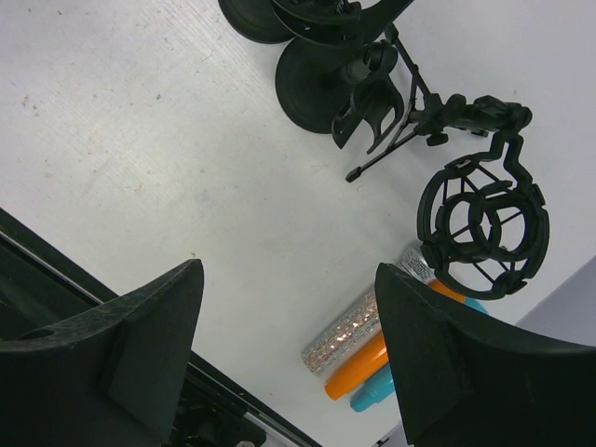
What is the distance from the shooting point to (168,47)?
0.40 m

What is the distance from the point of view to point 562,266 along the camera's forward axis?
0.53 m

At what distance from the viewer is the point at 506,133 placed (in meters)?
0.25

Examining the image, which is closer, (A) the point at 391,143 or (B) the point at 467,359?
(B) the point at 467,359

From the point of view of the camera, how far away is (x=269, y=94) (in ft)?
1.38

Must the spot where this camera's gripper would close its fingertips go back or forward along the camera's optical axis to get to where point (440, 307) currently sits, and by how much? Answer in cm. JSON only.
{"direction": "back", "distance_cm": 5.6}

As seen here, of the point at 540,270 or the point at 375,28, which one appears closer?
the point at 375,28

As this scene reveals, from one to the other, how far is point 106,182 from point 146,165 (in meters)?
0.05

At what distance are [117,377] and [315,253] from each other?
0.41 m

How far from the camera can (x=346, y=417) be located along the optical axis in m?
0.56

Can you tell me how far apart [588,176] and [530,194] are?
35.0cm

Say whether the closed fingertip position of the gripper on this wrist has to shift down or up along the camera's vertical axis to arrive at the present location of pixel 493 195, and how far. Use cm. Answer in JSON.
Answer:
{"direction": "up", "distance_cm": 3.8}

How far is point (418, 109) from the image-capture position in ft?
1.45

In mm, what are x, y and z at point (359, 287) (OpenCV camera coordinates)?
(87, 89, 502)

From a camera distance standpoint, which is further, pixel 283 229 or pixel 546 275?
pixel 546 275

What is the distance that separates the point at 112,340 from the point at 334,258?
0.42 metres

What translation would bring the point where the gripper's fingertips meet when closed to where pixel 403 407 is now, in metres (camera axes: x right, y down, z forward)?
(0.036, 0.037, -0.039)

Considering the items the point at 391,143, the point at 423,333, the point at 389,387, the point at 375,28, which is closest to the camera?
the point at 423,333

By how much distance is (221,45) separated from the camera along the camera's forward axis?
15.78 inches

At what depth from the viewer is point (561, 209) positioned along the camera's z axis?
1.649ft

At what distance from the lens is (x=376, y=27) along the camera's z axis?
0.700ft

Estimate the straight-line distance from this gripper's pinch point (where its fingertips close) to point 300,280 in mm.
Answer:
345

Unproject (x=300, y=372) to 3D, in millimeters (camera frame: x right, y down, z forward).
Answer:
(6, 218, 530)

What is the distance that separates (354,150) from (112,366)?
0.41 m

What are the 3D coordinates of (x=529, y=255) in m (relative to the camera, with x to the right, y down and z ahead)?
(0.150, 0.021, 0.233)

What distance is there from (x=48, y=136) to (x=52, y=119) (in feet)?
0.06

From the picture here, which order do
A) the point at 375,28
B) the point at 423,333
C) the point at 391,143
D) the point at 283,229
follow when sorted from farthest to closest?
the point at 283,229, the point at 391,143, the point at 375,28, the point at 423,333
